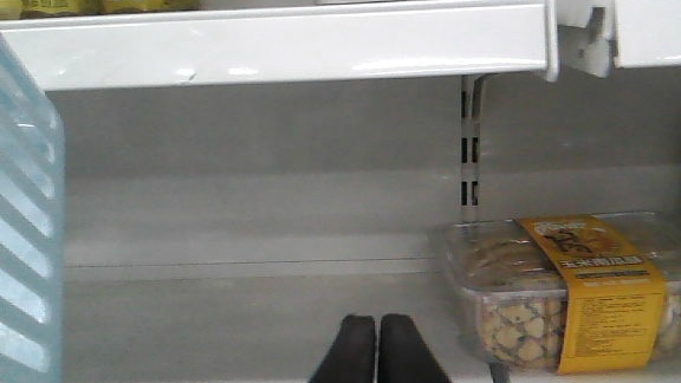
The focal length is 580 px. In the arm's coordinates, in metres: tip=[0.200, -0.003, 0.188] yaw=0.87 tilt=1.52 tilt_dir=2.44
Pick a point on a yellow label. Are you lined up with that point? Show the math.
Yellow label: at (578, 296)
Going straight down, the gripper lands: below the picture
Gap right in the picture ≈ 0.145 m
Gap up in the picture ≈ 0.272 m
Picture right, in the arm's axes = (cos(yaw), sin(yaw)) = (cos(0.87), sin(0.87)) = (0.645, 0.764)
Picture up, in the arm's axes = (-sin(yaw), cos(yaw)) = (-0.764, 0.645)
Move = gap right × picture right + gap up × picture up = 0.145 × (0.645, 0.764) + 0.272 × (-0.764, 0.645) = (-0.114, 0.286) m
New position = tip + move = (0.200, -0.003) + (-0.114, 0.286) = (0.086, 0.283) m
Length of the move = √((-0.114)² + 0.286²) = 0.308 m
Lined up (within 0.02 m)? 0.308 ≥ 0.02, so no
